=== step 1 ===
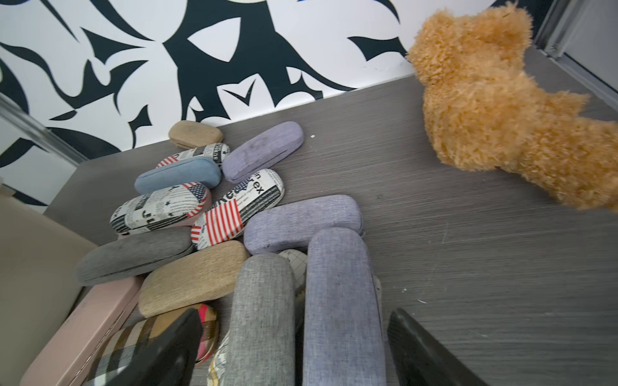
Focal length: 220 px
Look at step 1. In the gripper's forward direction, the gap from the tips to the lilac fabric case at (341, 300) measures 64mm.
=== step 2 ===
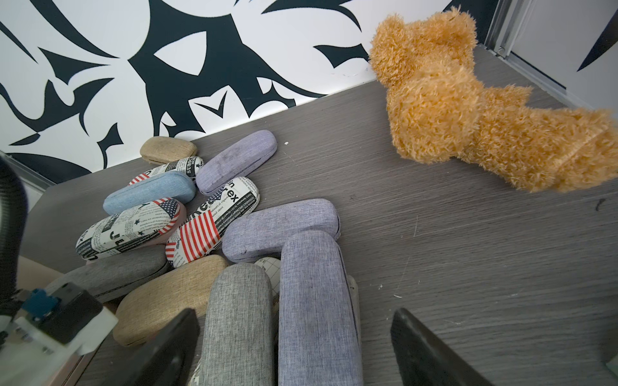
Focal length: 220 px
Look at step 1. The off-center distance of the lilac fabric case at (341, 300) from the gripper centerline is 36mm right.
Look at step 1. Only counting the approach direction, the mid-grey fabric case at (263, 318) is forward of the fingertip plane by 62mm.
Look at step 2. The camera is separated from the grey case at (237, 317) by 187mm.
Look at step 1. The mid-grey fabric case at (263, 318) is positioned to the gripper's left.
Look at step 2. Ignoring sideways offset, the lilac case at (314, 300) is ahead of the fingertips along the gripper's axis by 64mm.
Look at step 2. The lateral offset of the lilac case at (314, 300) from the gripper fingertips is 13mm right.
